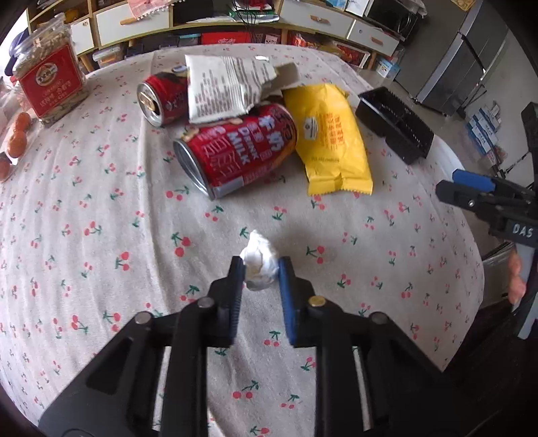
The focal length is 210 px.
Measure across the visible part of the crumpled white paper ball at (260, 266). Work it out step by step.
True span ≈ 3.9 cm
Endpoints: (255, 229), (264, 289)
Apparent span = √((264 − 255)² + (289 − 229)²) = 61 px
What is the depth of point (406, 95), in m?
1.160
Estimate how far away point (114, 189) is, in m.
0.137
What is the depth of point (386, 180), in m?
0.197
